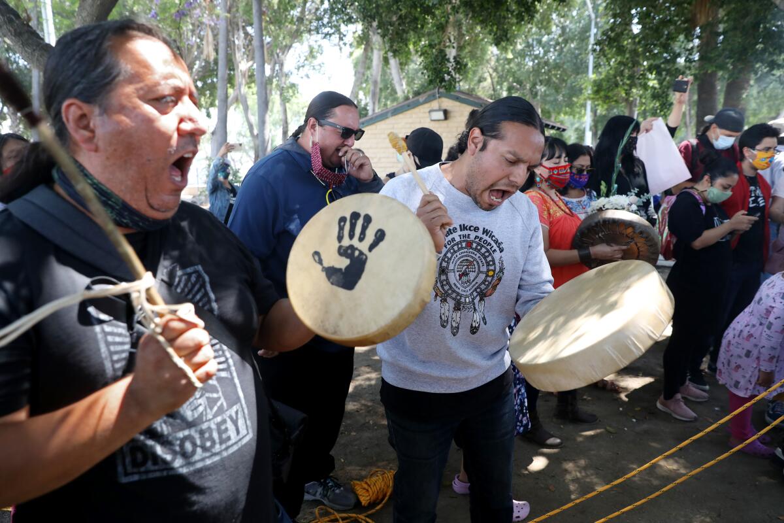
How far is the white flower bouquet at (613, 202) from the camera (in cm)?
401.6
